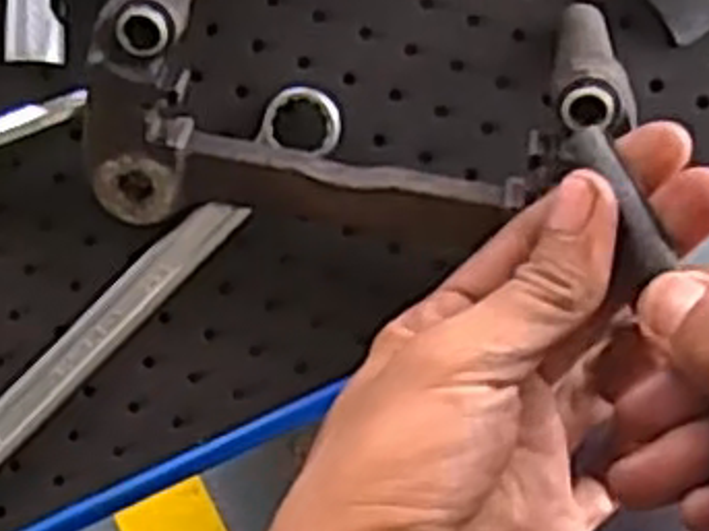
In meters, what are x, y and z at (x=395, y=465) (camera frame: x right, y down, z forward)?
(0.010, 0.047, 0.305)

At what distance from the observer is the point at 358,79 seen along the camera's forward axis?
1.400 ft

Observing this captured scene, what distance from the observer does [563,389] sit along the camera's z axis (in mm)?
381

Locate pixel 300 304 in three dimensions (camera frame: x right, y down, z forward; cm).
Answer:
(-1.8, 1.3, 42.7)

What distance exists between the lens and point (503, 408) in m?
0.315

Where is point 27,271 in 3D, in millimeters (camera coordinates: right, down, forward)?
(-109, 2, 424)

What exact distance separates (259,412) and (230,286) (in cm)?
4.3

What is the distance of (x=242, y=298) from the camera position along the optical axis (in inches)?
16.86

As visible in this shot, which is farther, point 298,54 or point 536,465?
point 298,54

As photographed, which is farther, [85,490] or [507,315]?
[85,490]

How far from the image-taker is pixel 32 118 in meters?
0.422

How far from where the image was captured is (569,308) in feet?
1.083

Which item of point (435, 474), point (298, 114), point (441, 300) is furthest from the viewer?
point (298, 114)

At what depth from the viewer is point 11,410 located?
42.1 cm

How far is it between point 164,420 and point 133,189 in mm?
79

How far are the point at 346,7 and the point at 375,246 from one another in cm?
8.0

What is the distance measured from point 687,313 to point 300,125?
159 millimetres

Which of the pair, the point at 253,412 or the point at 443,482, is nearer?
the point at 443,482

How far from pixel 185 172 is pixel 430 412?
135 mm

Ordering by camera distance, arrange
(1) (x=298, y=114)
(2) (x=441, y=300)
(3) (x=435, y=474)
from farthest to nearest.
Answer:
(1) (x=298, y=114)
(2) (x=441, y=300)
(3) (x=435, y=474)

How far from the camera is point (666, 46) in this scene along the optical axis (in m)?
0.427

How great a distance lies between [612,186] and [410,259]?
0.348 feet

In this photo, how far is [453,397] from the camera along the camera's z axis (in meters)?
0.312
